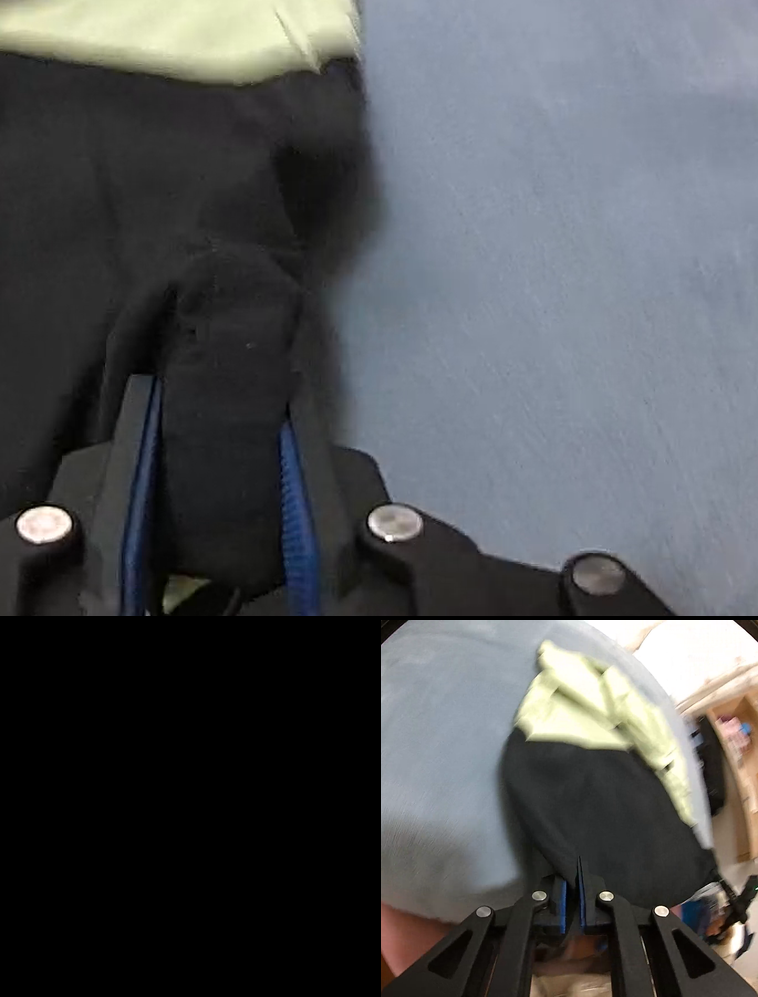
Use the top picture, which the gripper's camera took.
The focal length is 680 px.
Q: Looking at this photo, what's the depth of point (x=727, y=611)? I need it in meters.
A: 0.156
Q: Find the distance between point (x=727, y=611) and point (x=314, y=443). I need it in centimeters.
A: 13.6
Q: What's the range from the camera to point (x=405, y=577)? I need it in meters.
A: 0.078
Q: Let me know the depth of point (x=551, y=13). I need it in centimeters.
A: 27.2
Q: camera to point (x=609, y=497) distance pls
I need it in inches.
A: 7.0
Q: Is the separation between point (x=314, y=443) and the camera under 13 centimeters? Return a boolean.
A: true
